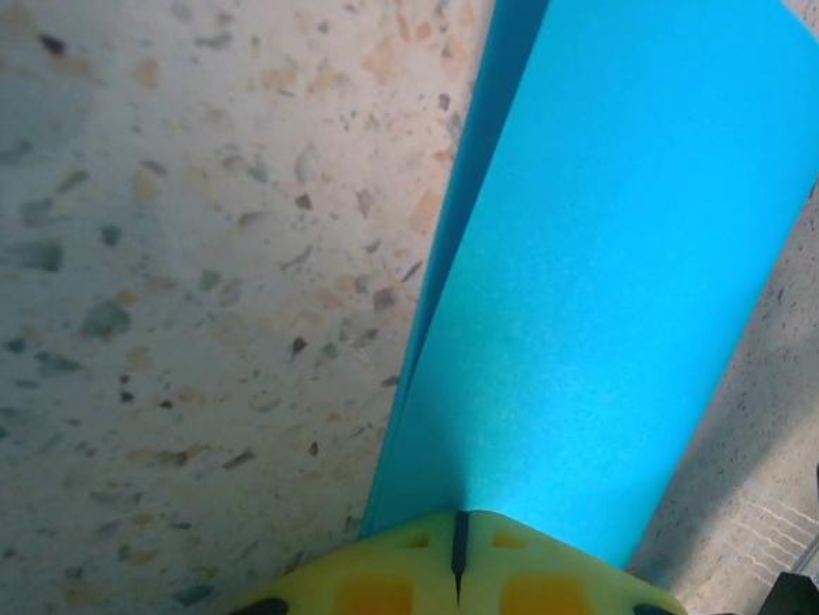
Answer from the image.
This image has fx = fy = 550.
Query: Along the line the hand is pointing, how far ahead of the fingertips does the blue paper seen at (x=668, y=127) lie (millimeters)? A rough figure will do.
Result: approximately 30 millimeters
Query: Must the end effector translate rightward to align with the blue paper seen at (x=668, y=127)?
Result: yes
Query: What's the tool-frame vertical offset between the gripper's line and the blue paper seen at (x=668, y=127) (millimeters)? A rough figure will do.
Result: up 63 millimeters
